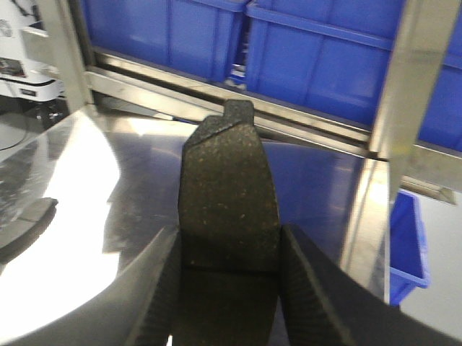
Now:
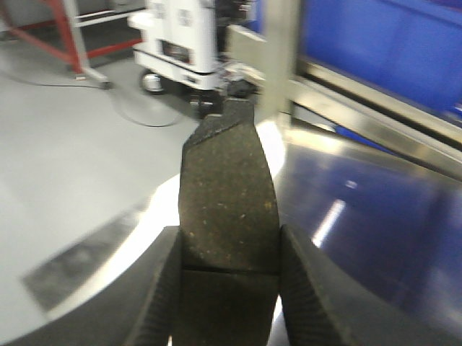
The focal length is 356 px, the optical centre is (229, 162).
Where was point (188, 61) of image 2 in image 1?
[22, 74]
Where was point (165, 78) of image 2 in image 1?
[2, 95]
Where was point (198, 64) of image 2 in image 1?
[30, 75]
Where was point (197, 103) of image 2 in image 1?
[43, 116]
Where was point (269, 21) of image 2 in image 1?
[47, 17]
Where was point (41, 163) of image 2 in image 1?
out of view
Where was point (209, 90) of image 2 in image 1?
[51, 100]
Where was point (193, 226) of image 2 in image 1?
moved
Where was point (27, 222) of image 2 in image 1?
out of view
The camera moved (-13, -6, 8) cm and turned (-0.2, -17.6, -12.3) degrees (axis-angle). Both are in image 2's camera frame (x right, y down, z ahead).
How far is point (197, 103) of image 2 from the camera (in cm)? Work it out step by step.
Match in image 1: (43, 116)
Lens distortion: small
Without the rotation = (43, 116) rotated by (0.2, 17.6, 12.3) degrees = (178, 95)
Parallax in x = 178 − 197 = -19 px
Pixels from centre = 178 − 229 = -51 px
Depth = (focal length × move right − pixels from centre × move ahead) ÷ parallax = (356 × (-13) − (-51) × 8) ÷ (-19) = (-4628 − (-408)) ÷ (-19) = -4220 ÷ (-19) = 222.1 cm
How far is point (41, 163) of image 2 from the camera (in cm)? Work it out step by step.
Match in image 1: out of view, so can't triangulate
Depth ≈ 192.9 cm
